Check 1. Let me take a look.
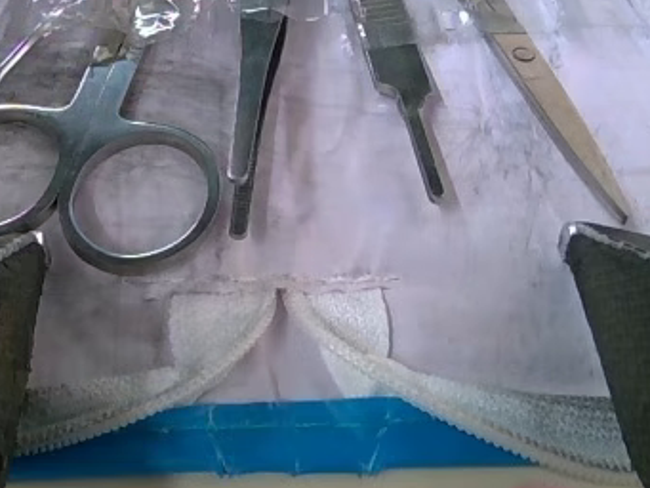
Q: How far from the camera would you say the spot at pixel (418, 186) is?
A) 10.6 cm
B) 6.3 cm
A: A
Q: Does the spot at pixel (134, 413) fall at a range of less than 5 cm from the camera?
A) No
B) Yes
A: A
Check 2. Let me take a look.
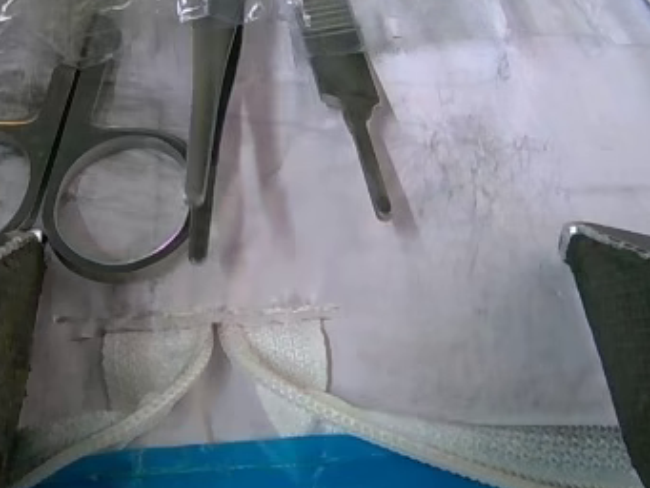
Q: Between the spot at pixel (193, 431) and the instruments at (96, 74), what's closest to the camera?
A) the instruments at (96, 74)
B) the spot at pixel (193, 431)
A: B
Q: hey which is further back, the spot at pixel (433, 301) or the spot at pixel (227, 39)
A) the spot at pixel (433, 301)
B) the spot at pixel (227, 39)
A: B
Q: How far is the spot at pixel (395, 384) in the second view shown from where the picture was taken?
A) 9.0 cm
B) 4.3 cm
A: A
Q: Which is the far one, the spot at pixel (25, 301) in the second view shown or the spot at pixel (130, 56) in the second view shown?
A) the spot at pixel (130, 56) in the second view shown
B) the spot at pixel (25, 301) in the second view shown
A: A
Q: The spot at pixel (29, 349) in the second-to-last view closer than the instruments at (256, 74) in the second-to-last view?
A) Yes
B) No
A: A
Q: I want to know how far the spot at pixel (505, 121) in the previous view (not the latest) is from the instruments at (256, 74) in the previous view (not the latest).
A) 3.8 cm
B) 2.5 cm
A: A
